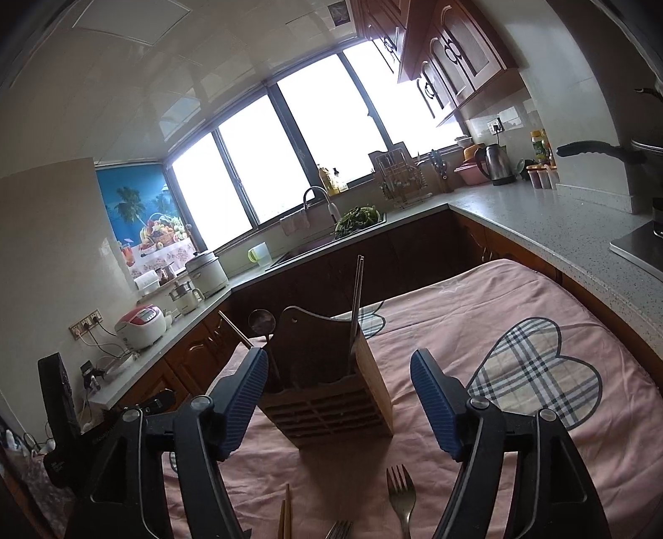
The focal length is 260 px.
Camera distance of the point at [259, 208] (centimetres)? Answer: Approximately 223.9 cm.
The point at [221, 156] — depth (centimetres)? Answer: Approximately 210.3 cm.
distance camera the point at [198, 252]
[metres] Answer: Approximately 2.382 m.
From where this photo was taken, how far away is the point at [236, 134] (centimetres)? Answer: Approximately 204.3 cm.
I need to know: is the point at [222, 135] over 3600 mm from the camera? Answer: No.
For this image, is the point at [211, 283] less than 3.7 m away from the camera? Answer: Yes.
